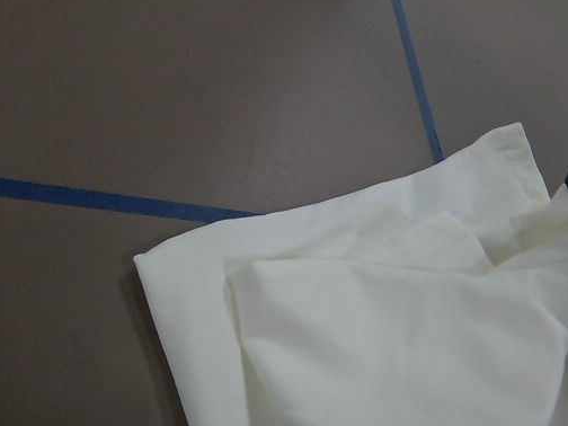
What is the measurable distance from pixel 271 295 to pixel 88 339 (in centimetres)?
8.8

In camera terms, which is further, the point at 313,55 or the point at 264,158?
the point at 313,55

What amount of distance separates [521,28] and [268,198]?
1.235 feet

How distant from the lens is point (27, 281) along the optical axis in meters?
0.230

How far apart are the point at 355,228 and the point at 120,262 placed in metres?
0.136

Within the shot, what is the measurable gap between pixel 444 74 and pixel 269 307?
11.01 inches

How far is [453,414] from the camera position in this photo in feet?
0.804

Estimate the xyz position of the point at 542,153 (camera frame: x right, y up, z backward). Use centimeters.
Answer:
(21.3, 4.9, -44.1)

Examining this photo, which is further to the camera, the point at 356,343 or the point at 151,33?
the point at 151,33

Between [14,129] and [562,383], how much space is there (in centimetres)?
32.0

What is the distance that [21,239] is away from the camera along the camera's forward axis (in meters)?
0.237

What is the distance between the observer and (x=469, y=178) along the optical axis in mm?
373

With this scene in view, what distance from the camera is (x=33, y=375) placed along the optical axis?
213 mm

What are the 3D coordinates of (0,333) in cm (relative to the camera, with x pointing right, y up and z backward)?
(-12.0, -5.1, -21.5)

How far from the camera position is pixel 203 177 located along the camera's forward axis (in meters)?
0.294

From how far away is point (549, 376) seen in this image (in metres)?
0.275

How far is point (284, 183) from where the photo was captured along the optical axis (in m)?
0.315

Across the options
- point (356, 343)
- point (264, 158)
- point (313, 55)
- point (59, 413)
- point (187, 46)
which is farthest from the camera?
point (313, 55)

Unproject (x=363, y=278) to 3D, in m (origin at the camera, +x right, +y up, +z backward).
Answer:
(0.042, -0.035, -0.275)

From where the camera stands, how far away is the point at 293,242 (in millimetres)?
289

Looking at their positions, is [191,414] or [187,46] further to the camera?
[187,46]

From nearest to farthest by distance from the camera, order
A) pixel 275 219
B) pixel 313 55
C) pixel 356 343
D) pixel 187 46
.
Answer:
pixel 356 343, pixel 275 219, pixel 187 46, pixel 313 55

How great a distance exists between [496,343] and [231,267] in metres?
0.145
